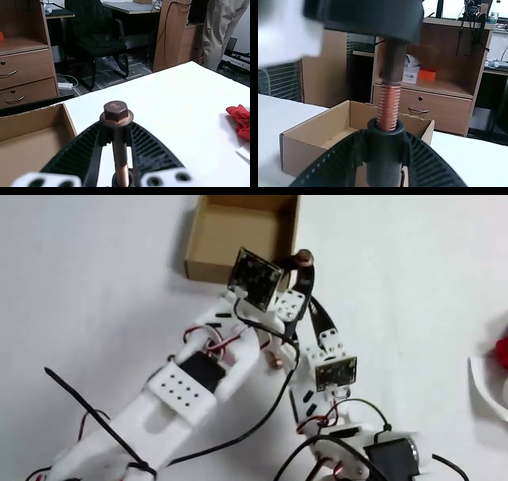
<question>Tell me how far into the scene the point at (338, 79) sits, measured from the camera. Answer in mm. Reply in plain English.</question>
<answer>Looks like 1577 mm.</answer>
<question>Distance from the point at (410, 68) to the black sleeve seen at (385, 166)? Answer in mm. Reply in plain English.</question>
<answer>It comes to 1161 mm.</answer>
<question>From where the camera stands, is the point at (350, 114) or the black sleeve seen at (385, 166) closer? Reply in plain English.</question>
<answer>The black sleeve seen at (385, 166), it seems.</answer>
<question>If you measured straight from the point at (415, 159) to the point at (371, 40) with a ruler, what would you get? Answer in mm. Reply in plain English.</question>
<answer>Straight line: 2072 mm.</answer>
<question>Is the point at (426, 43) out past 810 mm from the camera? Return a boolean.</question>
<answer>true</answer>
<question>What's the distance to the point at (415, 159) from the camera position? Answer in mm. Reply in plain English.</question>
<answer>Somewhere near 103 mm.</answer>
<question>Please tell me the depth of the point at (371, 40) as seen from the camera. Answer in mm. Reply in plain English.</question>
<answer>The point at (371, 40) sits about 2108 mm away.</answer>
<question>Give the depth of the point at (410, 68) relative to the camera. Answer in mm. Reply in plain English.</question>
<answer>Approximately 1259 mm.</answer>
